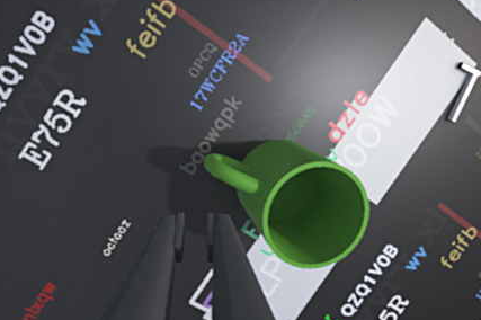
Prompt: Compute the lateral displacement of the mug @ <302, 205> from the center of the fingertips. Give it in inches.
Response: right by 2.9

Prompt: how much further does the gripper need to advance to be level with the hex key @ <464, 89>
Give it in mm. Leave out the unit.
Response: 180

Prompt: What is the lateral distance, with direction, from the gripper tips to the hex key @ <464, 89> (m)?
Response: right by 0.211

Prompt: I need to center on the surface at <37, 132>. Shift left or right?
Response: left

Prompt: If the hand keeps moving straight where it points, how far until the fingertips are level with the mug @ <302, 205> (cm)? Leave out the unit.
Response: 11.5

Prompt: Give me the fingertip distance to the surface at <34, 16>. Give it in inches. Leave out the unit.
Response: 7.7

